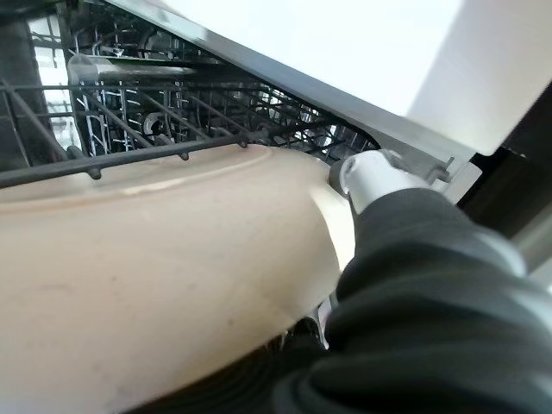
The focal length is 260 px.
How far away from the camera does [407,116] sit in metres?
0.095

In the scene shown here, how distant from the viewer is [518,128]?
0.257ft

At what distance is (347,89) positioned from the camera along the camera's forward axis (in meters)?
0.105

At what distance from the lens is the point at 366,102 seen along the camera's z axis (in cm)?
10.4

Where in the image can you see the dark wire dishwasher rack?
(172,112)
